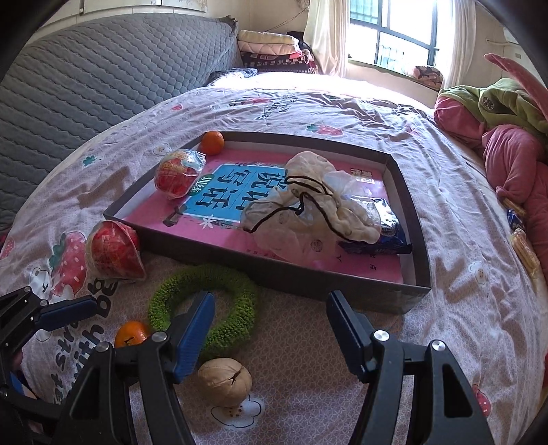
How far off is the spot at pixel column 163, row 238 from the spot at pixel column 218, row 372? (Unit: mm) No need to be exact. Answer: About 106 millimeters
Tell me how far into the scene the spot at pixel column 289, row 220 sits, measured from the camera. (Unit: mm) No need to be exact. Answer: About 141 millimeters
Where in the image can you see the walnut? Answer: column 224, row 382
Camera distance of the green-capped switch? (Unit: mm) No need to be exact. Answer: Not found
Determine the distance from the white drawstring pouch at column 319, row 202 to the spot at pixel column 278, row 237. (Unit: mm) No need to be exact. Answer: About 36 millimeters
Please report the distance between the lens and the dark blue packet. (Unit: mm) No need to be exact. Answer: About 148 millimeters
